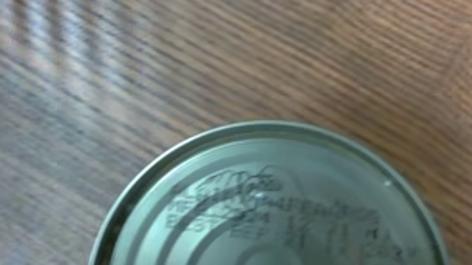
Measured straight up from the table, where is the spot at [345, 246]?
31mm
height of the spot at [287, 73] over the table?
0mm
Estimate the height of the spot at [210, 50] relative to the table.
0mm
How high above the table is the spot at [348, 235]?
31mm
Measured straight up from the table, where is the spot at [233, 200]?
30mm
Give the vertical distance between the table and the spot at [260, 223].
30mm
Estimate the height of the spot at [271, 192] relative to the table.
30mm
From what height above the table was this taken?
138mm
